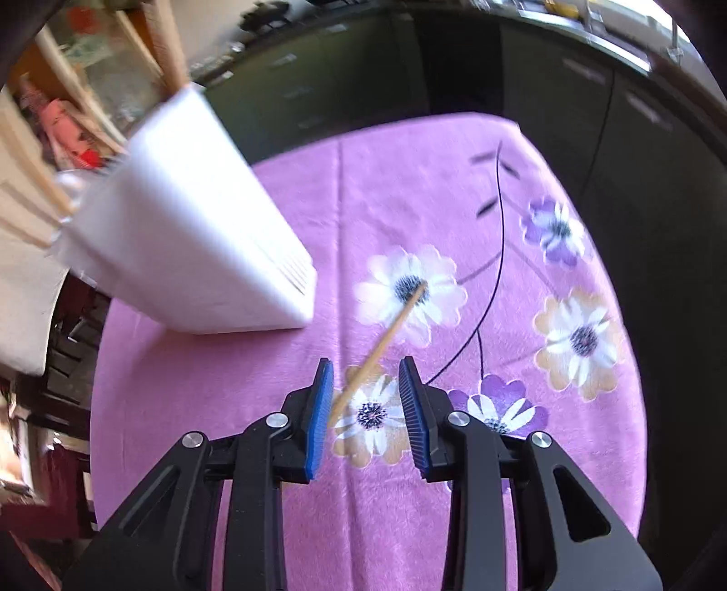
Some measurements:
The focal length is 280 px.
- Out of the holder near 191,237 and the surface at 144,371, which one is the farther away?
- The surface at 144,371 is more distant.
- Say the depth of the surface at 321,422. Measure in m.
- Its depth is about 0.088 m.
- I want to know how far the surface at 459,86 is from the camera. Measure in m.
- Looks like 0.868 m.
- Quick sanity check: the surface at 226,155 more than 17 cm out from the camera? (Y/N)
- N.
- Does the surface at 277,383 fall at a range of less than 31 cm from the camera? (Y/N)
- Y.
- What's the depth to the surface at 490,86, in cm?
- I'd estimate 68.5 cm.
